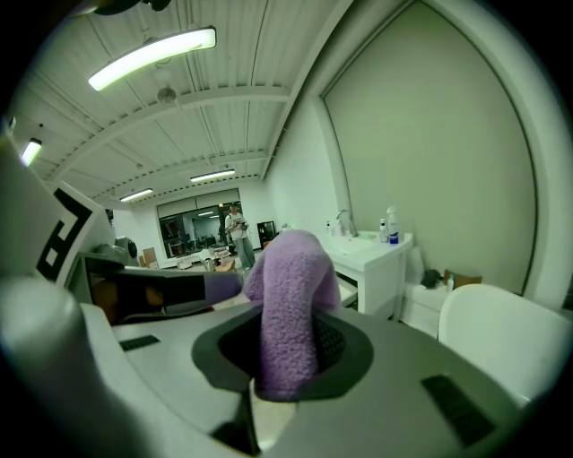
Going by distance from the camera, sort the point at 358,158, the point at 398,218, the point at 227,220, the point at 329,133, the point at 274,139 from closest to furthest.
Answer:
the point at 398,218 → the point at 358,158 → the point at 329,133 → the point at 274,139 → the point at 227,220

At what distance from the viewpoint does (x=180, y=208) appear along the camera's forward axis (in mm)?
4012

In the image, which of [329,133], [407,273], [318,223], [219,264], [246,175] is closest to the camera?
[407,273]

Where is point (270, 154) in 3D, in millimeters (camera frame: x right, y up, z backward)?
(-397, 1835, -3085)

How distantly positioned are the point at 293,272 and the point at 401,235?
0.98 m

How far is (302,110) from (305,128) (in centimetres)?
29.0

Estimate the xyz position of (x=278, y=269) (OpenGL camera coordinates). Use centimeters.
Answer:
(-0.6, -2.9, -9.4)

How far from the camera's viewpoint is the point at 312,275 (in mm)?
93

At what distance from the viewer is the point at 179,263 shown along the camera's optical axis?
394.3cm

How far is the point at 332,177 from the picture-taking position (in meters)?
1.39

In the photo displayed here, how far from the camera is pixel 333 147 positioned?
4.505 ft

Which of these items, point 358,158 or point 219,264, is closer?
point 358,158

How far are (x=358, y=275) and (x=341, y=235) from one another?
2.233 ft

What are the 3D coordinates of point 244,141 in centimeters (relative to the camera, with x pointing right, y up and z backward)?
(-91.5, 191.8, -258.9)

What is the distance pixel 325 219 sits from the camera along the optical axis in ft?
5.50

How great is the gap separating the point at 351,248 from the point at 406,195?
62.7 centimetres

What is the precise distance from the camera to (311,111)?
54.88 inches

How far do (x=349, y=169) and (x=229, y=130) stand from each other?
227.5 cm

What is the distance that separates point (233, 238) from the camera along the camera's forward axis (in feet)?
9.63

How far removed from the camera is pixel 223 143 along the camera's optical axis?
8.157ft

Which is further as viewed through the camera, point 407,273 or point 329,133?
point 329,133

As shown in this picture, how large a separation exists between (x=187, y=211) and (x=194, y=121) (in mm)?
3334

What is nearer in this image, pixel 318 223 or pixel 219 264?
pixel 318 223
